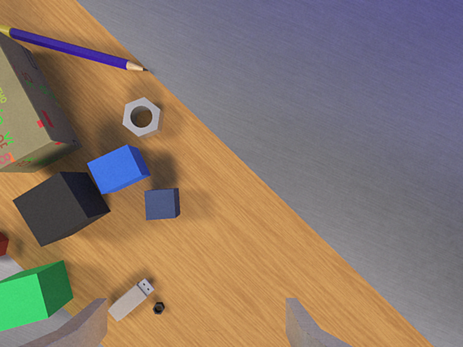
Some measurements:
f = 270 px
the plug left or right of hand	left
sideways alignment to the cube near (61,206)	12.1 centimeters to the left
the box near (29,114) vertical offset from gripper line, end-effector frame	10.5 centimeters up
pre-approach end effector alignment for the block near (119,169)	8.1 centimeters to the left / 6.2 centimeters up
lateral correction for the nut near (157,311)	5.3 centimeters to the left
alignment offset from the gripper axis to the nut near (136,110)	7.3 centimeters to the left / 11.8 centimeters up
